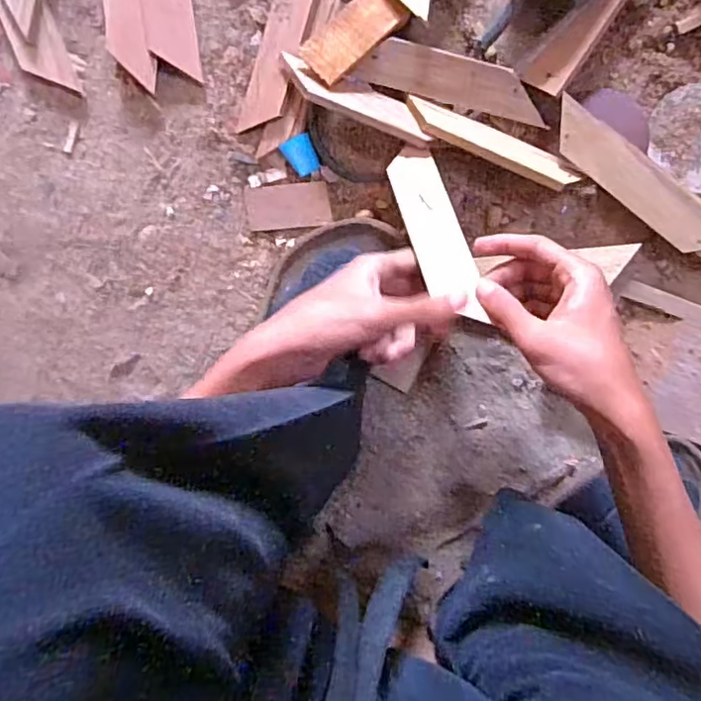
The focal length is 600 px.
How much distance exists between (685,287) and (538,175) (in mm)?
159

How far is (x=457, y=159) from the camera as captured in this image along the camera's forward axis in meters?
0.45

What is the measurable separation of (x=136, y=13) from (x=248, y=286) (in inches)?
8.97

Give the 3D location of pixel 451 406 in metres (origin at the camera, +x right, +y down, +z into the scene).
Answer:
(0.089, 0.043, 0.515)

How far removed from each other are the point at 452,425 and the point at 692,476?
0.19m

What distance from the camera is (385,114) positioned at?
1.398 ft

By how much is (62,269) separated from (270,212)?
0.18m

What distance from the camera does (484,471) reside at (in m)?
0.52

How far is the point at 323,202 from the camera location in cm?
47.6

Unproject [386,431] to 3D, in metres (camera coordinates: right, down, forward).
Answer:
(0.035, 0.063, 0.526)

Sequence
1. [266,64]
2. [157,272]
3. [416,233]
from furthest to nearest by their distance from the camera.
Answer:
[157,272] > [266,64] > [416,233]

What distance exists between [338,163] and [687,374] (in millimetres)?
321

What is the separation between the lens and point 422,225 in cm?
41.3

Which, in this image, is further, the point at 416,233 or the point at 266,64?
the point at 266,64

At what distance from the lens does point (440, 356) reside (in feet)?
1.65

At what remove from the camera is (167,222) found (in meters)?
0.51

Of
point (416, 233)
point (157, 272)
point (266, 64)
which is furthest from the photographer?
point (157, 272)

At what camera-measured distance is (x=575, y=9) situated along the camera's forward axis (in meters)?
0.39

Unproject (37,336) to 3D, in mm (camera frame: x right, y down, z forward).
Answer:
(-257, -20, 561)

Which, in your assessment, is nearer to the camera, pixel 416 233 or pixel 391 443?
pixel 416 233

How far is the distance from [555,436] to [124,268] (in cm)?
38.1

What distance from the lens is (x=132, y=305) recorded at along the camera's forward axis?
0.53 meters
